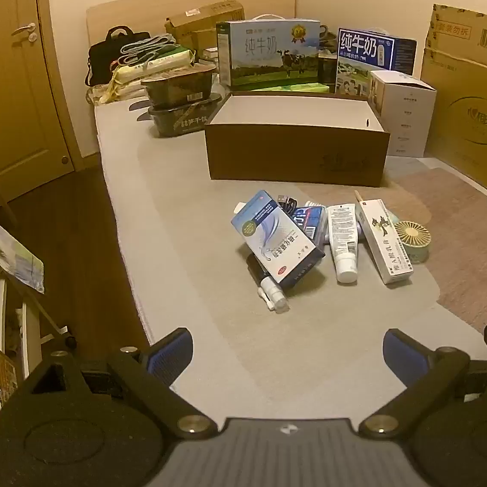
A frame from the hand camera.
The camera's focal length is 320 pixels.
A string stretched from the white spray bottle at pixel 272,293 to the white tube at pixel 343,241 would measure 13.1 centimeters.
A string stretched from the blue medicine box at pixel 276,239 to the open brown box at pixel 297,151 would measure 23.8 centimeters.
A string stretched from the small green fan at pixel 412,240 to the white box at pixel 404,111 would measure 37.0 centimeters.
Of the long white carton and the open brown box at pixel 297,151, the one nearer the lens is the long white carton.
